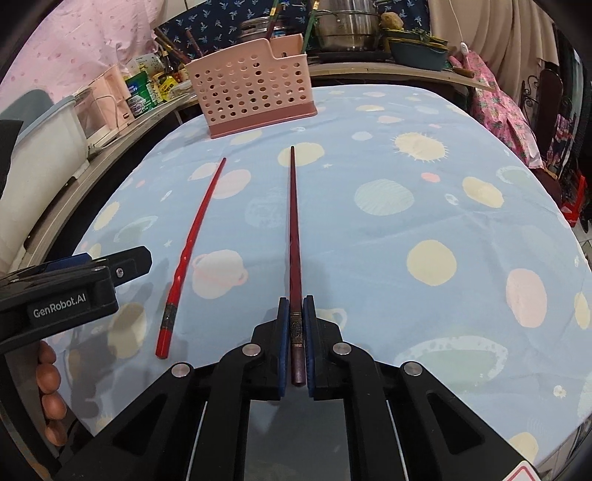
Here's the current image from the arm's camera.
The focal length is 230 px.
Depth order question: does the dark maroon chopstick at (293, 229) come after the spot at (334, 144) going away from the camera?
No.
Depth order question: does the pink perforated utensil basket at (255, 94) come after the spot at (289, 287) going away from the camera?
Yes.
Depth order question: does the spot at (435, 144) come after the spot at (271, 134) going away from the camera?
No.
